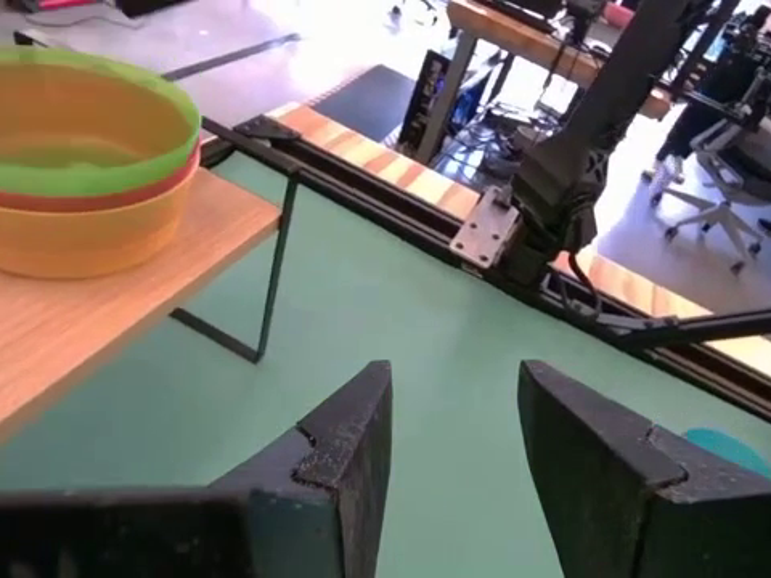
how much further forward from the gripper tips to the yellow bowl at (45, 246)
12.3 centimetres

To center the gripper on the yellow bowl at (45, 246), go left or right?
left

